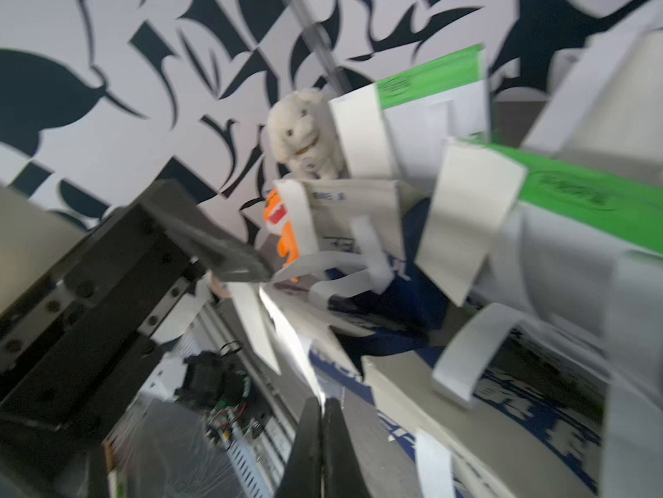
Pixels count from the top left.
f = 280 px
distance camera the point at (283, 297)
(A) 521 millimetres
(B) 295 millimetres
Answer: (B)
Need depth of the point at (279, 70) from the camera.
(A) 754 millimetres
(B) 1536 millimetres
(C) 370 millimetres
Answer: (A)
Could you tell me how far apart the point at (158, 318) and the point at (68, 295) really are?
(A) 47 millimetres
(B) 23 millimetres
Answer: (A)
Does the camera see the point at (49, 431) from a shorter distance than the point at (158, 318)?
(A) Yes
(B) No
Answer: (A)
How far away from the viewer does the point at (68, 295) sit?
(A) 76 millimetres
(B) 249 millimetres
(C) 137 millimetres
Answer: (C)
